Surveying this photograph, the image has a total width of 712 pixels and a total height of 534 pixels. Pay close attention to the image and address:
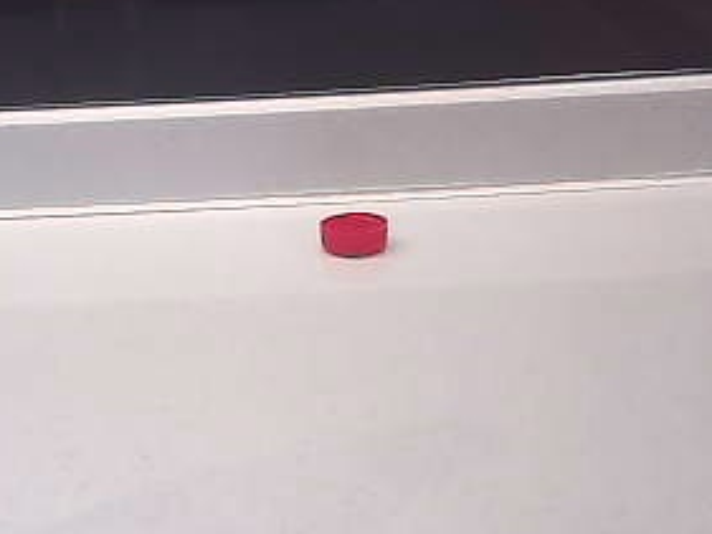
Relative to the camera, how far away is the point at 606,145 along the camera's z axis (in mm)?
659

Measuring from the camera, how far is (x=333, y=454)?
14.98 inches

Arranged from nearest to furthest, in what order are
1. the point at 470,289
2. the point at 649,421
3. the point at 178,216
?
1. the point at 649,421
2. the point at 470,289
3. the point at 178,216

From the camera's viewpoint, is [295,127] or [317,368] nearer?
[317,368]

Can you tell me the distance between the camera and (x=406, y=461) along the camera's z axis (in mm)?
375

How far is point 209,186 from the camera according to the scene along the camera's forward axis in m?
0.645

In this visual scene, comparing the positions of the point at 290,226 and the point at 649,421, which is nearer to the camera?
the point at 649,421

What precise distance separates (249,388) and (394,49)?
282 millimetres

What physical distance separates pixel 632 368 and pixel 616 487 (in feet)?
0.289

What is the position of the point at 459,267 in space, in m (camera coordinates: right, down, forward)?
(0.048, 0.000, 0.548)

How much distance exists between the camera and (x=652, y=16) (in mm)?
657

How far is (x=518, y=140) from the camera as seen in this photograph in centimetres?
65.3

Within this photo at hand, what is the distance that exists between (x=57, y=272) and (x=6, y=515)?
22.2cm

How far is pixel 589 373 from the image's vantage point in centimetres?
43.9

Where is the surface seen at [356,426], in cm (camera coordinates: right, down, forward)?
(0.0, 5.5, 39.8)

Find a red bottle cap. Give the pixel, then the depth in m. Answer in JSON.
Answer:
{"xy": [356, 236], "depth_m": 0.568}

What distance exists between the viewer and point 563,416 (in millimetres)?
406

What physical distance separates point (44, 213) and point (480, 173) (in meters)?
0.243
